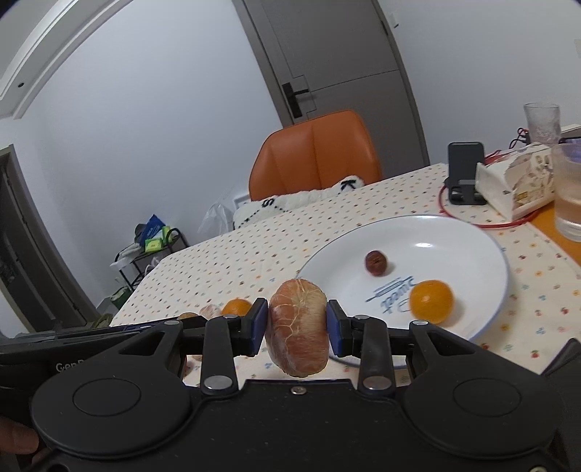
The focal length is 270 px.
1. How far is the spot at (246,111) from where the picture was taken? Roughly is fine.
1586 mm
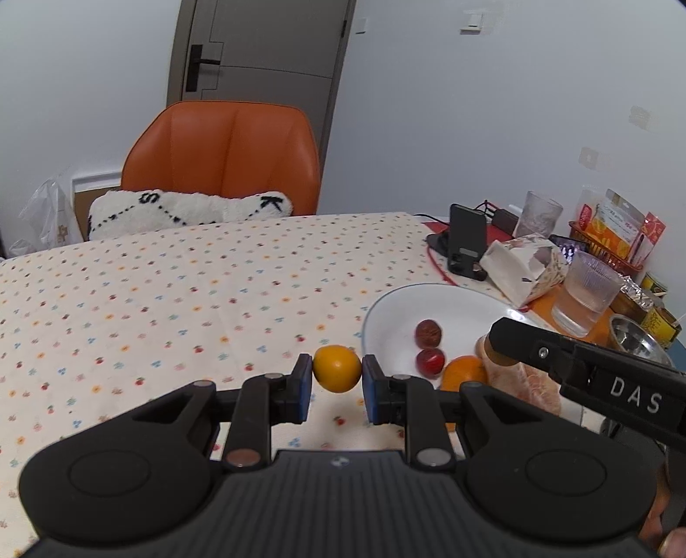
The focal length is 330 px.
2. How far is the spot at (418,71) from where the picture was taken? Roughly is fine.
1086 mm
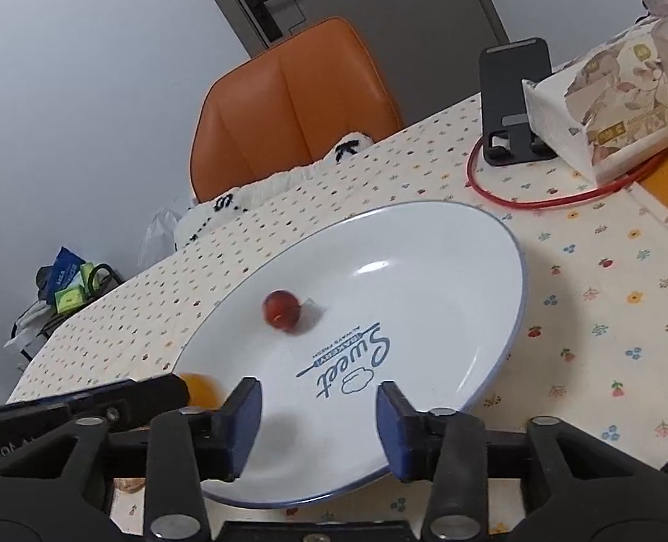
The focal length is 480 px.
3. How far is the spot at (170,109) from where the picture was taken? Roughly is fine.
1666 mm
